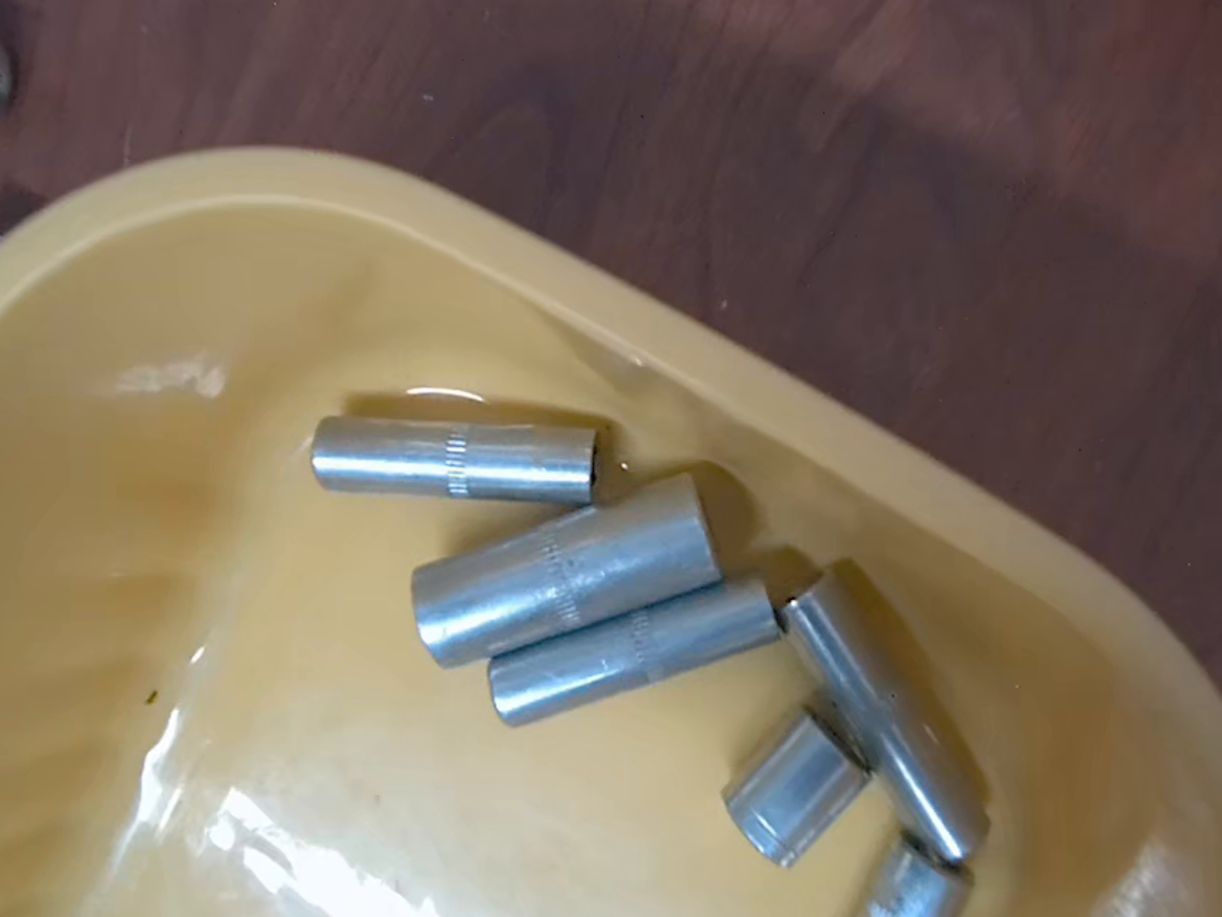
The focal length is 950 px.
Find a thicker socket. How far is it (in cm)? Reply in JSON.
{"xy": [606, 559], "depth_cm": 14.7}
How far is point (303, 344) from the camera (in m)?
0.147
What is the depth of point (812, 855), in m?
0.159
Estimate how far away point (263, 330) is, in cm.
13.8
